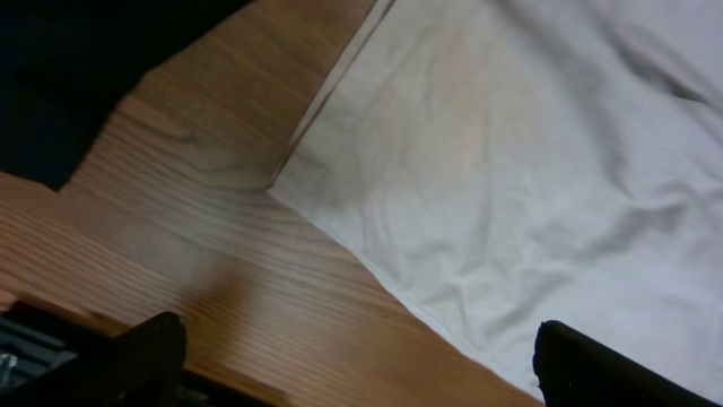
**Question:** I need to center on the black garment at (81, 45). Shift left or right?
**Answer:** left

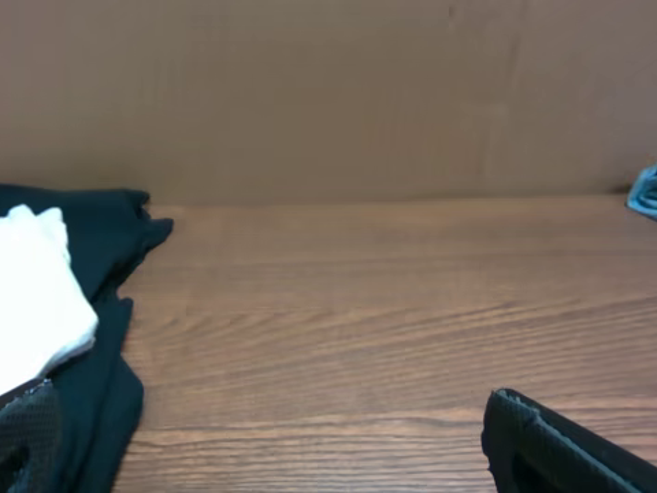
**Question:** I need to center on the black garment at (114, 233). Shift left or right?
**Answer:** left

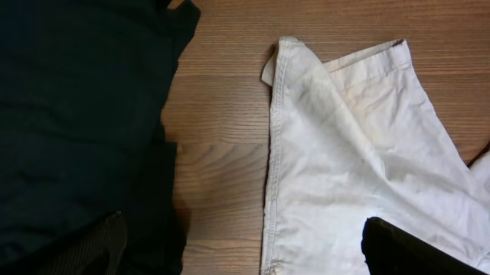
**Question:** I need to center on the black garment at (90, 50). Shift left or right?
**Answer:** left

